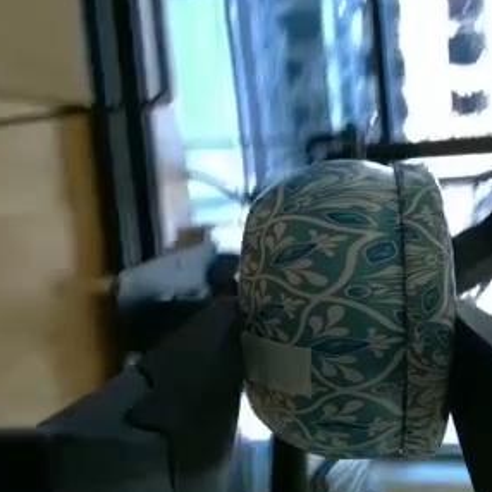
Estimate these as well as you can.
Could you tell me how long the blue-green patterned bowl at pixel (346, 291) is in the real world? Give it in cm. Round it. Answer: About 5 centimetres
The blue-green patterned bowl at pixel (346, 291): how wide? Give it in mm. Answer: About 36 millimetres
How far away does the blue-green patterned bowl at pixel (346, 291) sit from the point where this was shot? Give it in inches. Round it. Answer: About 4 inches
